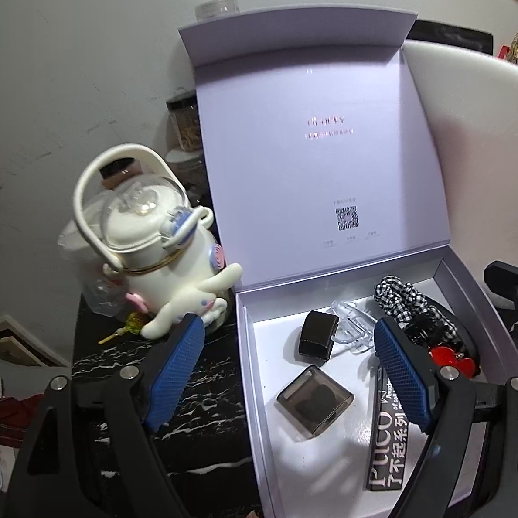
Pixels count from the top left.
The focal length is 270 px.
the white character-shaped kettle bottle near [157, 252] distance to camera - 177 mm
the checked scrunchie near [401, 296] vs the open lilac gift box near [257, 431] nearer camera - The open lilac gift box
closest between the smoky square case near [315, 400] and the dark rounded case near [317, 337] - The smoky square case
